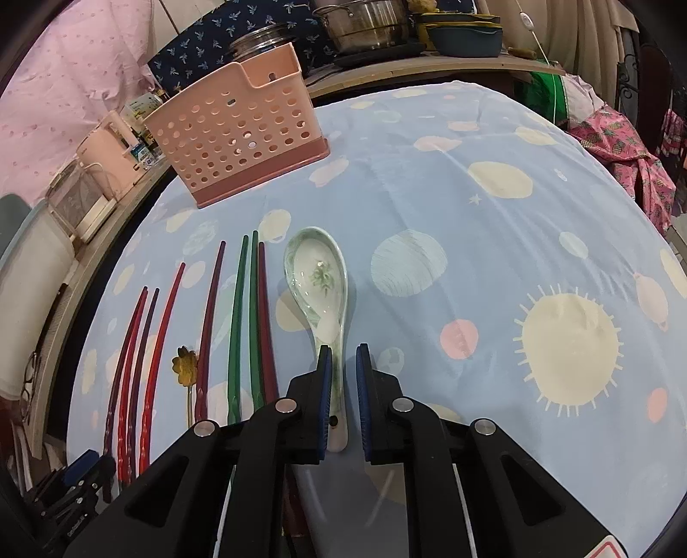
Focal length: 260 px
(1) What distance is the white ceramic spoon at (x=315, y=275) from the camera at, in m?
Solution: 0.157 meters
(2) What distance is the holder at (x=240, y=141) from the camera at, in m?
Solution: 0.242 meters
(3) What distance is point (x=282, y=408) from the camera at, in m?
Solution: 0.072 meters
(4) What distance is point (x=406, y=338) from the camera at, in m?
Solution: 0.129 meters
